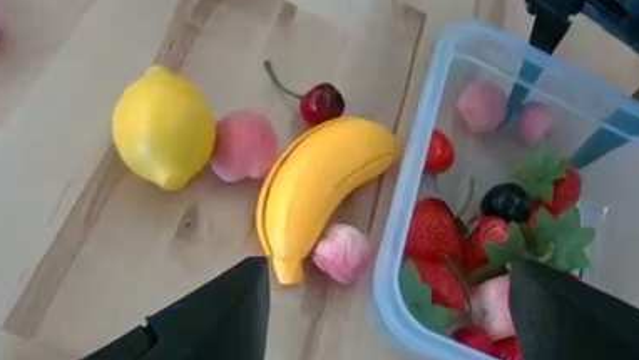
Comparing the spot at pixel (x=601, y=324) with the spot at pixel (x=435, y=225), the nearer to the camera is the spot at pixel (x=601, y=324).
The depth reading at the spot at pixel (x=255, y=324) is 4 inches.
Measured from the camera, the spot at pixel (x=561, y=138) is 12 inches away.
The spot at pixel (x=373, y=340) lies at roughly 10 inches from the camera.
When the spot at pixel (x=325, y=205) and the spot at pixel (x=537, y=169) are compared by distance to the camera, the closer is the spot at pixel (x=325, y=205).
